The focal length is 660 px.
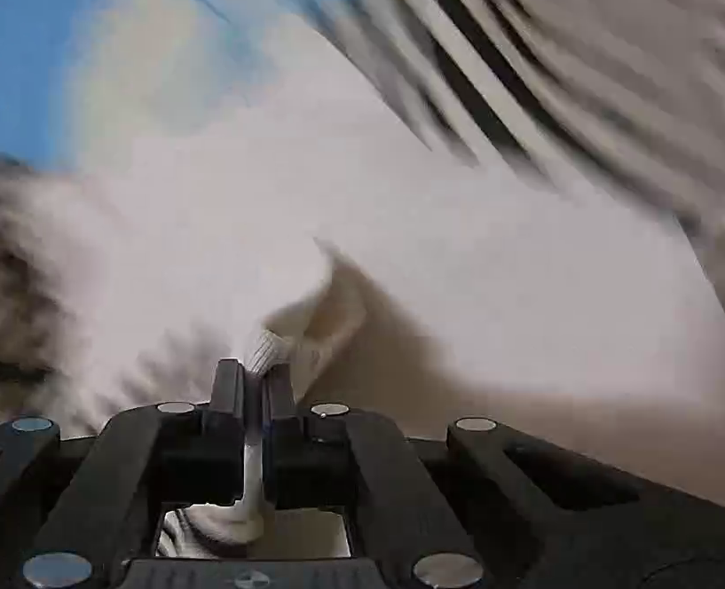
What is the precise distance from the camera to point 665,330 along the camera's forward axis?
18.7 cm

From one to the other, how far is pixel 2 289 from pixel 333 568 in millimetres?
324

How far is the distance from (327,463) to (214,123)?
0.24 meters

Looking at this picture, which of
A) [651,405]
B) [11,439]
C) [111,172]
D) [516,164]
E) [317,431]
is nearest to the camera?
[11,439]

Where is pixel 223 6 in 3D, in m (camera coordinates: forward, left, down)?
(0.340, 0.075, -0.160)

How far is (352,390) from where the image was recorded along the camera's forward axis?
0.23m

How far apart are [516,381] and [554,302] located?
28 millimetres

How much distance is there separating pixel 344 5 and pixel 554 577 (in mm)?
283

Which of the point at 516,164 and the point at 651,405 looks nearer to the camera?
the point at 651,405

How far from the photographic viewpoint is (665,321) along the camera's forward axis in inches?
7.38

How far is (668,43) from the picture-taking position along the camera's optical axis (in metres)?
0.21

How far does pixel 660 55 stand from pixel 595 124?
36 millimetres

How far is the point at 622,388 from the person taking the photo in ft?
0.62

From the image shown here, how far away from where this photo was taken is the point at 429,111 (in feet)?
0.82

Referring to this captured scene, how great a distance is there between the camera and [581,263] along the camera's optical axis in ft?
0.68

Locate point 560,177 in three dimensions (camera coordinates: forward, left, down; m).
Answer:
(0.217, -0.068, -0.038)

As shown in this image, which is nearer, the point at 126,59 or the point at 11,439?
the point at 11,439

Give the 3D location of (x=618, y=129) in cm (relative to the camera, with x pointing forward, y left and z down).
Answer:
(20.9, -8.9, -5.3)

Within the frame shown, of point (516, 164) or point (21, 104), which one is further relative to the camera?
point (21, 104)

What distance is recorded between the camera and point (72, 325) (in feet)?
1.06

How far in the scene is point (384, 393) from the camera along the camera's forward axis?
226mm

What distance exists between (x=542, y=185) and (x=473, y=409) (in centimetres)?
7.8

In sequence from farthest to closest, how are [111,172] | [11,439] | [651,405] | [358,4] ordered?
[111,172] → [358,4] → [651,405] → [11,439]
